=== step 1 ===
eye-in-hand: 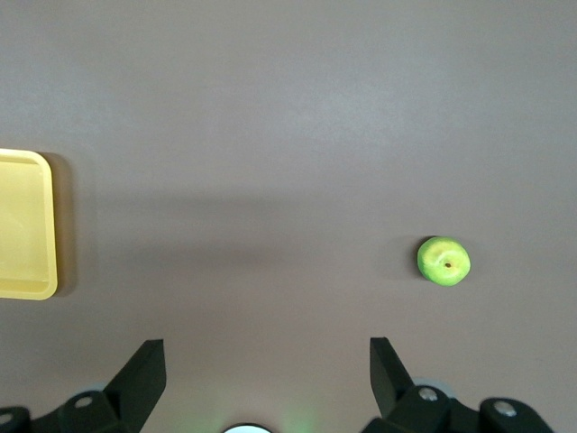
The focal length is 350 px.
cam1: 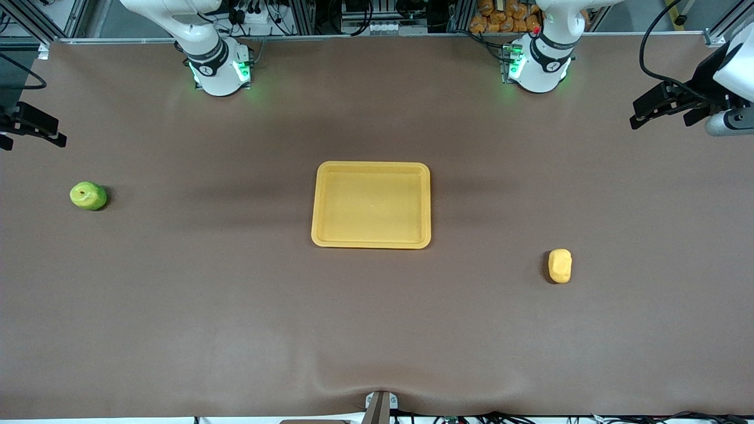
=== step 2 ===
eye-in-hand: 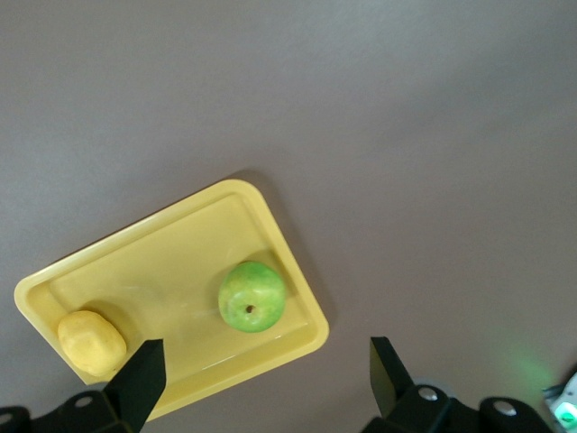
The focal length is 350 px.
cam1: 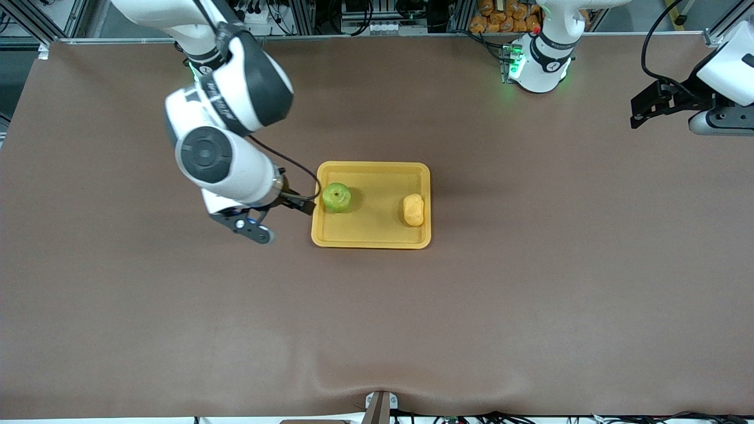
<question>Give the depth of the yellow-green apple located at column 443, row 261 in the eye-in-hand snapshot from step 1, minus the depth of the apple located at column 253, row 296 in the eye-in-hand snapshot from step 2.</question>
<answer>165 millimetres</answer>
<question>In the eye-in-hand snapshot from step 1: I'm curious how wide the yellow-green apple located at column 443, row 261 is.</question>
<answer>~84 millimetres</answer>
